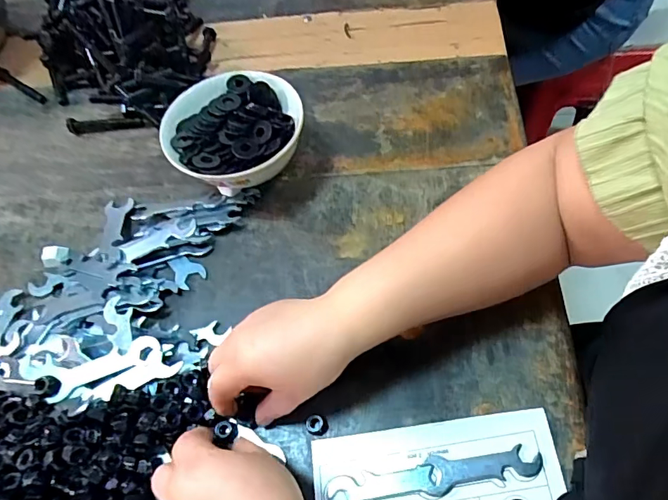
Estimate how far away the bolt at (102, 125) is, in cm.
52.8
